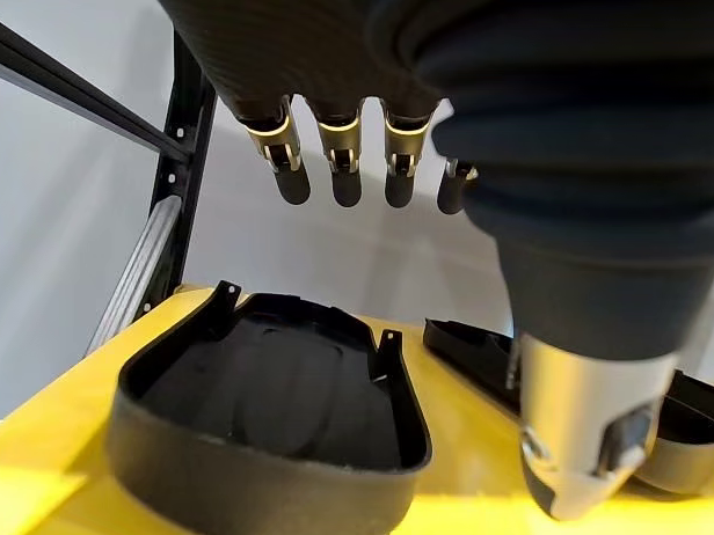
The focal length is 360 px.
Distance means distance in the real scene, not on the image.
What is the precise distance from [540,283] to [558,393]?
28 millimetres

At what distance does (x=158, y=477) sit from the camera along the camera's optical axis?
103mm

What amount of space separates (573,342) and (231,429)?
14.6cm

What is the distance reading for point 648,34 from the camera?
0.05 m

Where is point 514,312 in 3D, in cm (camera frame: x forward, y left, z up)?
(8.2, -3.6, -1.0)

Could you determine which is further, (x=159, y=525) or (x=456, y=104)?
(x=159, y=525)

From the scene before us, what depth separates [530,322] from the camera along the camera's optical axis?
7.8 cm

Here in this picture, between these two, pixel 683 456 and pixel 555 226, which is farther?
pixel 683 456

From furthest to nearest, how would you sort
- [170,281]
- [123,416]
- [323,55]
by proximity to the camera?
[170,281], [123,416], [323,55]

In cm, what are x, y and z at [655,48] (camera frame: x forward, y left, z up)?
(4.6, -3.8, 2.8)

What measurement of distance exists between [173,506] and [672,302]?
0.13m

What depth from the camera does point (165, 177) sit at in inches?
21.62

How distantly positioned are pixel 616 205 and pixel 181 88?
62.2cm

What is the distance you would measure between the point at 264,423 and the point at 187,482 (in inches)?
2.82

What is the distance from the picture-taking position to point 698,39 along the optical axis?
0.04 metres

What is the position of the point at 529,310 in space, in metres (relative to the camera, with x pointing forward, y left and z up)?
(0.076, -0.037, -0.009)

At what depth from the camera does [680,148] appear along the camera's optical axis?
4.9cm

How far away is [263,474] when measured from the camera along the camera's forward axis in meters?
0.10

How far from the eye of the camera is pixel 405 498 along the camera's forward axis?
11.4 cm

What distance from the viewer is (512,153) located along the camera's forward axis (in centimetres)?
6.1

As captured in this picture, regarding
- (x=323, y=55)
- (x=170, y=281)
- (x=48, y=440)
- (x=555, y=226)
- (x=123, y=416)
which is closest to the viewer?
(x=555, y=226)

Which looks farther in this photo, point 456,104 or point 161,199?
point 161,199

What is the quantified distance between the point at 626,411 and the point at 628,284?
33 millimetres
